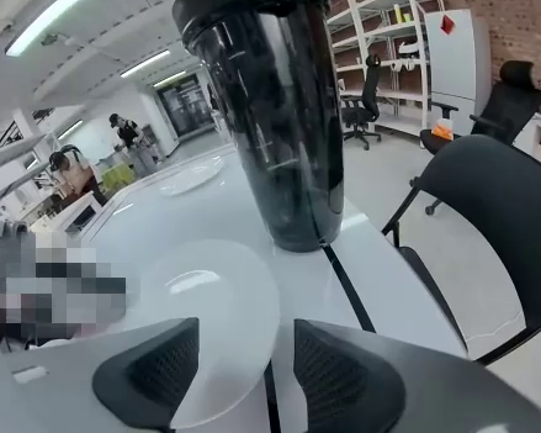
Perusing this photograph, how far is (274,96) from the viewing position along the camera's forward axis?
0.283 feet

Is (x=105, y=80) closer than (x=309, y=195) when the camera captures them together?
No

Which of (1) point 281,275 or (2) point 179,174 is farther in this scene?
(2) point 179,174

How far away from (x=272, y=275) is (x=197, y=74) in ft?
20.85

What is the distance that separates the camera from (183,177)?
41.9 cm

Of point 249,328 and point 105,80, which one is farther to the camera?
point 105,80

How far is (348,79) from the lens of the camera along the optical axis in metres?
3.20

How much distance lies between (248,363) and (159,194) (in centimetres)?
39.3

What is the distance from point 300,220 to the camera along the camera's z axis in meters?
0.13

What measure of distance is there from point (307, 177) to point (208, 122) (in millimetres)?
6221

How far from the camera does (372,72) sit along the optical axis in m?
1.83

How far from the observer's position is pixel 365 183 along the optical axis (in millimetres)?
1651

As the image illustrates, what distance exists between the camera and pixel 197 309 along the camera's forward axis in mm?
134

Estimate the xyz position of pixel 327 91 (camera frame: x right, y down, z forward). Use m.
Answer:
(0.031, -0.066, 0.089)

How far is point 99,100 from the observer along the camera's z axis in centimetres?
350.3

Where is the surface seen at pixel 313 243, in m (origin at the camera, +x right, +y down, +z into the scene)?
(0.033, 0.021, 0.142)

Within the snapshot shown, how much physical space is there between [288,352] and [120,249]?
0.29 m

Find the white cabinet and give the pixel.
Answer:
[457,54]
